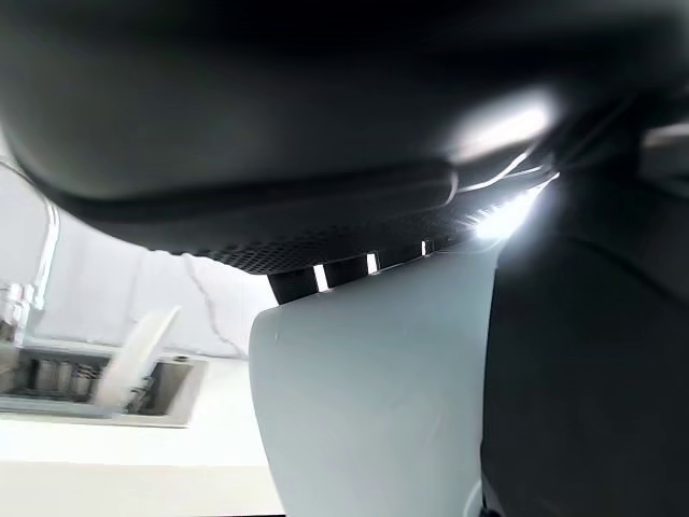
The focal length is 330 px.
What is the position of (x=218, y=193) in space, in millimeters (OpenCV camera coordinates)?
(-26, -14, 60)

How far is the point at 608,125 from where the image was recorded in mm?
61

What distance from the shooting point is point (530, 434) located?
6.6 cm

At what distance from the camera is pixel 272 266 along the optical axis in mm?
84

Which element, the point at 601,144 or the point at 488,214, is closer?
the point at 601,144

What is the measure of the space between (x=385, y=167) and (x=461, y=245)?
4.5cm

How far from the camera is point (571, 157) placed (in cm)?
6.7

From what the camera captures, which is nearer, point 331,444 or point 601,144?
point 601,144

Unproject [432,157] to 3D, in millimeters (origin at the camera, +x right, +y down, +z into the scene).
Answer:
(13, -21, 61)

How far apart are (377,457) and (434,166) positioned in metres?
0.068

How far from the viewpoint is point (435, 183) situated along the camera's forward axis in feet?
0.205

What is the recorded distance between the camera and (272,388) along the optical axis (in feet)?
0.301

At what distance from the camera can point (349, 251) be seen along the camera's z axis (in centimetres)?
8.3

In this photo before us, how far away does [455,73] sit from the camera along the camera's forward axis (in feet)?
0.170

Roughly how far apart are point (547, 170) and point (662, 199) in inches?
0.81

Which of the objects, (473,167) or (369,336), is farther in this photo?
(369,336)

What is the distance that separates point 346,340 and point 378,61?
6.5 centimetres
